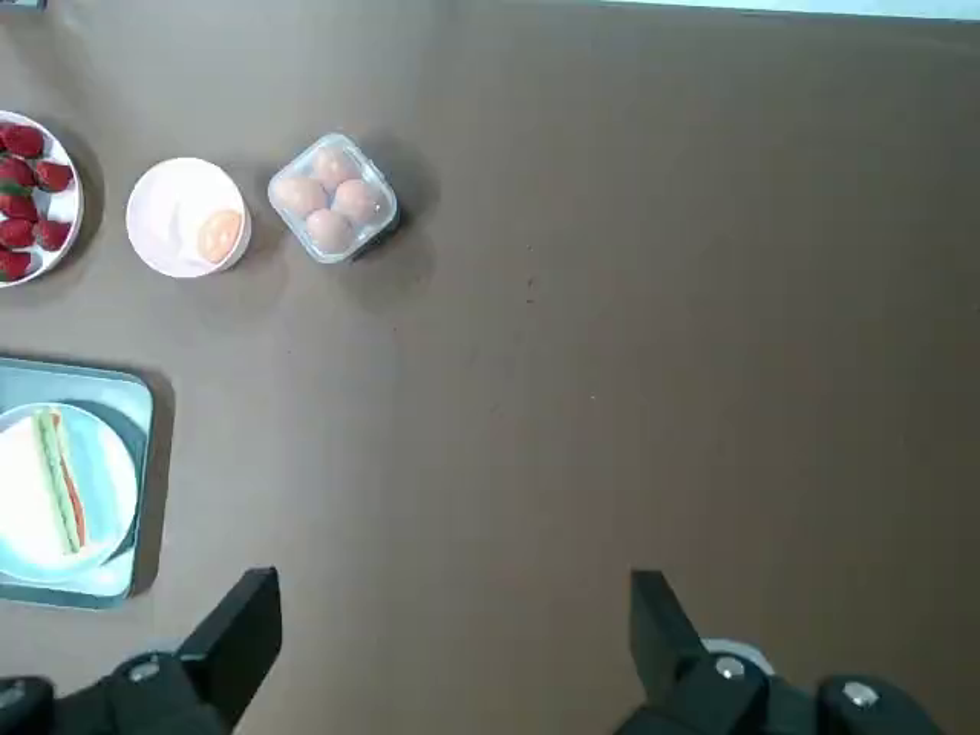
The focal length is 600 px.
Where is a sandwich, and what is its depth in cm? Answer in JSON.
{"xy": [42, 513], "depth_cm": 59.6}
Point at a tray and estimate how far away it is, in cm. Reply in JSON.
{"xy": [117, 397], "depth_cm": 62.1}
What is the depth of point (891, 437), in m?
0.608
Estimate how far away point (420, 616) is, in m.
0.619
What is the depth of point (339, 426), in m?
0.620
